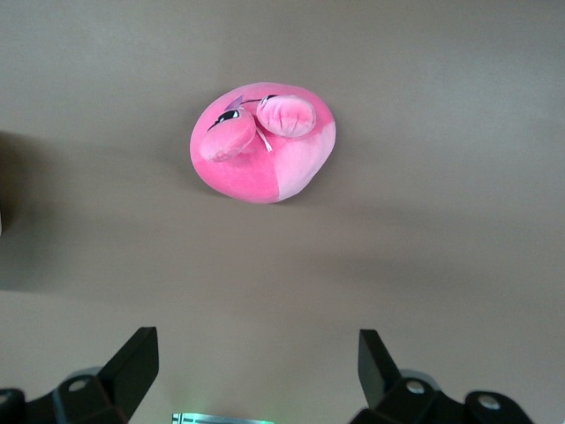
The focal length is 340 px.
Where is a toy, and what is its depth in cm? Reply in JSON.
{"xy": [263, 139], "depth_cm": 34.5}
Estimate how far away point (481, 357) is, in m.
0.623
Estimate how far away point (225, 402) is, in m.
0.637
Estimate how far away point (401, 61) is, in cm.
47.6
